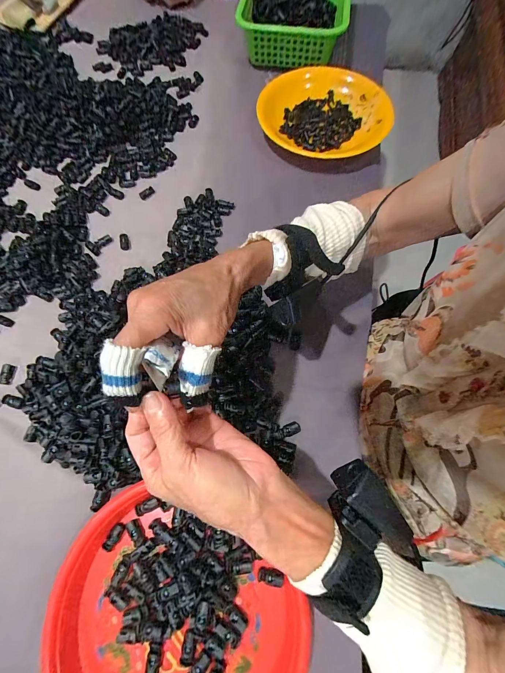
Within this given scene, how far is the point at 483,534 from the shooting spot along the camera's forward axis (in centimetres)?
19.9

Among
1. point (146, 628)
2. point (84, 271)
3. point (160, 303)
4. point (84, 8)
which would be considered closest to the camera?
point (160, 303)

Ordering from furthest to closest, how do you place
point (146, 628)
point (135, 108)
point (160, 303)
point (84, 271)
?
point (135, 108) → point (84, 271) → point (146, 628) → point (160, 303)

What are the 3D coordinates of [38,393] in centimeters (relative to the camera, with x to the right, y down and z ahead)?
(-28.1, 7.5, 37.3)

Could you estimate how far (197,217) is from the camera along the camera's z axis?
18.91 inches

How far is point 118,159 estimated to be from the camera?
52.0cm

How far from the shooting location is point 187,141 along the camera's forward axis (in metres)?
0.568

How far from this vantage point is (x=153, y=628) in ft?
0.928

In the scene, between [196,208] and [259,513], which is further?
[196,208]

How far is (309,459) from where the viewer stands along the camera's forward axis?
1.153 feet

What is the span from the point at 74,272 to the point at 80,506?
0.327m

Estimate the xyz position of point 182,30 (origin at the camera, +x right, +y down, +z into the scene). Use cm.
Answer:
(-16.5, -71.7, 66.4)

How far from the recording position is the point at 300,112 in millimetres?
570

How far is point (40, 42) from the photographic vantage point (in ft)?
2.133

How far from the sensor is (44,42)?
2.149 ft

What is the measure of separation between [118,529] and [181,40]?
96.3cm

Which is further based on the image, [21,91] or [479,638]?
[21,91]

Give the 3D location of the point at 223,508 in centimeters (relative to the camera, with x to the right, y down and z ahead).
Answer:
(-1.8, 10.6, 17.4)

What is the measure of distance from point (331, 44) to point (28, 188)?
0.662 metres

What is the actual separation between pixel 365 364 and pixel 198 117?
0.578 meters

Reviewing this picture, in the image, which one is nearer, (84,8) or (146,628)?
(146,628)

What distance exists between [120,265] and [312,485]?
0.422m

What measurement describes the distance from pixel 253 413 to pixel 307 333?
0.137 meters
